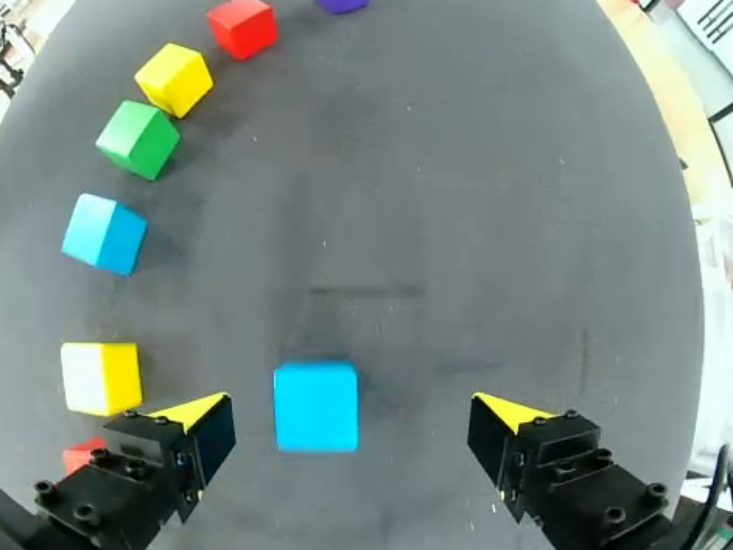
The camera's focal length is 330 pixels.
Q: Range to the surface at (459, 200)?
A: It's about 15.6cm away.
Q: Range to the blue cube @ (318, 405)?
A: It's about 10.8cm away.
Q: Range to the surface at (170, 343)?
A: It's about 13.4cm away.
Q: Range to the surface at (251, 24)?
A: It's about 14.3cm away.
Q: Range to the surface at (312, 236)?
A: It's about 14.8cm away.
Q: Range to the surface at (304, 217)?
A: It's about 14.9cm away.
